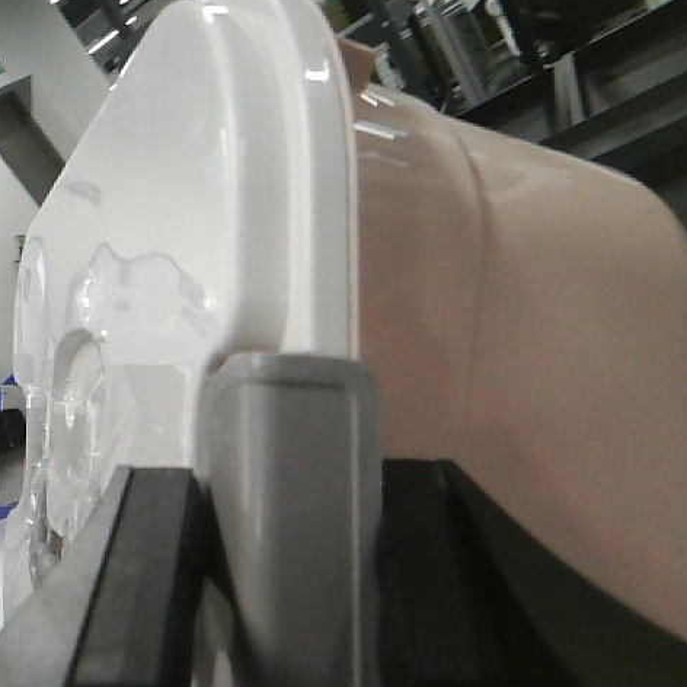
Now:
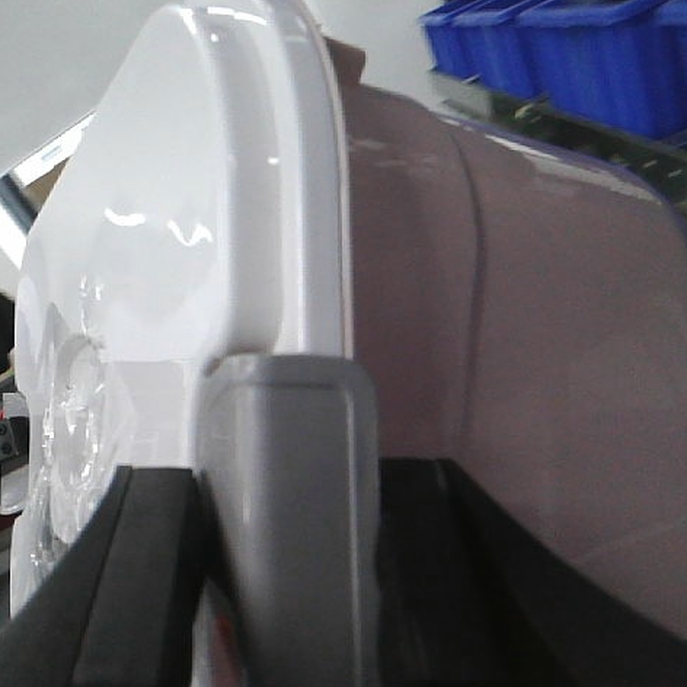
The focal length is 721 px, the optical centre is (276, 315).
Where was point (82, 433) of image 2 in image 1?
[81, 427]
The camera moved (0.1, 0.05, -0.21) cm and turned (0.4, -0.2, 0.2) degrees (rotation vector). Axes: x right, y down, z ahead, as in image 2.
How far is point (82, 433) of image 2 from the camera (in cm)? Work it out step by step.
Match in image 1: (81, 427)
Lens distortion: small
Corrected for the turn = (81, 427) rotated by (-0.4, 0.2, -0.2) degrees = (84, 433)
Parallax in x = 84 - 82 = 2 px, too small to triangulate
Depth: about 19.0 cm
